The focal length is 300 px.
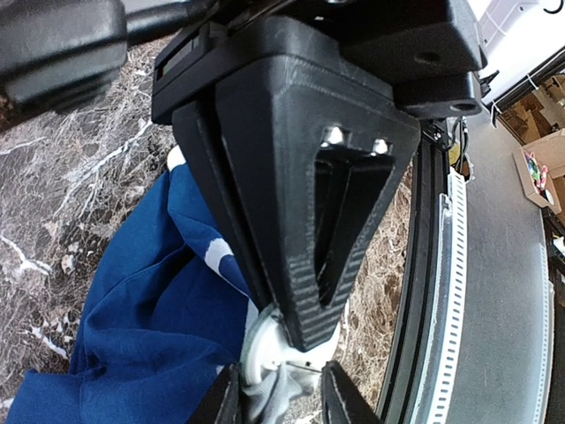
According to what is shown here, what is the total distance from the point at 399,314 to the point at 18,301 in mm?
384

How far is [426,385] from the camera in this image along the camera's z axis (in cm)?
29.2

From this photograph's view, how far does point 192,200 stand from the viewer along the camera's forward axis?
25.0 cm

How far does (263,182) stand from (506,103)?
2.784 feet

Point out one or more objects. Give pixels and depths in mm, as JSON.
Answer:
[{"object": "small round brooch", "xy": [260, 349], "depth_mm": 80}]

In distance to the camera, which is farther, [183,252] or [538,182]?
[538,182]

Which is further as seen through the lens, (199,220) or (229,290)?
(199,220)

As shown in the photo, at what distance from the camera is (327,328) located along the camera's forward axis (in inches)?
3.52

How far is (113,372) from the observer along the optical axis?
161mm

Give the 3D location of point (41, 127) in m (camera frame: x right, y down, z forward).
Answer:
(-0.239, -0.088, 0.239)

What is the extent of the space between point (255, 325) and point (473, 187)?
0.528 metres

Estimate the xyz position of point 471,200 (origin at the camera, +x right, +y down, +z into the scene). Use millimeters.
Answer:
(337, -23, 444)

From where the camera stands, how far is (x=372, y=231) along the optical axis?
92 millimetres

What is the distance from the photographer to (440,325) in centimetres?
32.9

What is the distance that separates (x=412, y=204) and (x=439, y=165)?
0.120 meters

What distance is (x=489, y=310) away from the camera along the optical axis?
37.4 centimetres

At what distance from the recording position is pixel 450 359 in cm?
31.7

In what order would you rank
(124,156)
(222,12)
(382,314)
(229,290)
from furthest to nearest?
(382,314)
(124,156)
(229,290)
(222,12)
